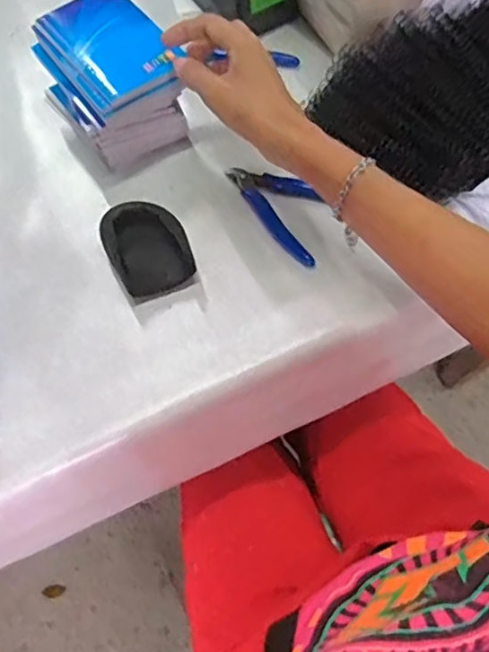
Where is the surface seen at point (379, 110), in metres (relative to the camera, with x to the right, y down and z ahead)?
(0.115, -0.186, 0.530)

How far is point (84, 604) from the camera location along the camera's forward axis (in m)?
1.123

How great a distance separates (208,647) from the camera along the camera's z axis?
55.5 centimetres

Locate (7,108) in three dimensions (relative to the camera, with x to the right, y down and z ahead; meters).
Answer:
(-0.238, -0.219, 0.613)

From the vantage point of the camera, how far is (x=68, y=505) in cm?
49.6

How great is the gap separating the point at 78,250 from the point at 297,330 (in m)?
0.201

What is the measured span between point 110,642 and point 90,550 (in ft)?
0.516

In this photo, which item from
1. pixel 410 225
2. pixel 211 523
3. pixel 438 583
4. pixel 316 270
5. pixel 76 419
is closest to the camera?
pixel 438 583

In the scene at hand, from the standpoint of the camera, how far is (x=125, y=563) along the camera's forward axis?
1145mm

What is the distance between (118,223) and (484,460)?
0.918 metres

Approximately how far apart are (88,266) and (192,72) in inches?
7.08

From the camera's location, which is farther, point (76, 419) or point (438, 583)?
point (76, 419)

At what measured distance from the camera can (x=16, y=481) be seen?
0.454 metres

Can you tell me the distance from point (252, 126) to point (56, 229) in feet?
0.685

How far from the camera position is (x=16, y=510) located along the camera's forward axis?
47.1cm

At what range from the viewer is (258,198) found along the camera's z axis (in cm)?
54.3

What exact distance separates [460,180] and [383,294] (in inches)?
4.58

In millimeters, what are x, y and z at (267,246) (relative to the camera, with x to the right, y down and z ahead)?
(19, -68, 528)

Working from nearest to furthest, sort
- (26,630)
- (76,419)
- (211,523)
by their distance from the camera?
(76,419)
(211,523)
(26,630)

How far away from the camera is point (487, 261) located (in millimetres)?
403

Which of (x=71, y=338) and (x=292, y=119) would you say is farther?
(x=71, y=338)

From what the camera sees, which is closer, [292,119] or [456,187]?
[292,119]

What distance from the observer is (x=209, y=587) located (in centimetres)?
58.4
